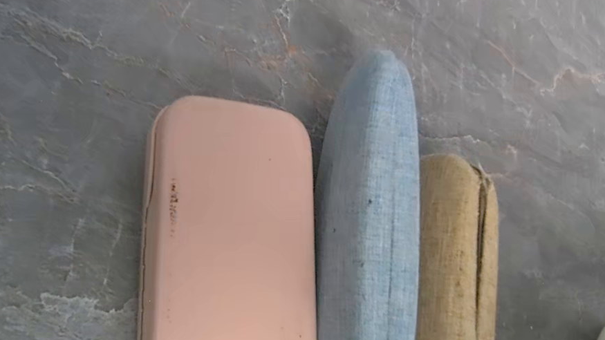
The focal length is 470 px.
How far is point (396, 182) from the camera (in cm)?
19.6
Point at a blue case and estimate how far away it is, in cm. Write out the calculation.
Pixel: (368, 179)
Edges: (317, 244), (419, 244)
Span in pixels = 419 - 317 = 102 px
True span ≈ 4.3 cm
Depth = focal length · true span / span in pixels = 470 · 4.3 / 102 = 19.8 cm
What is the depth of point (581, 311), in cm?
34.4
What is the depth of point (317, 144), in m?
0.253
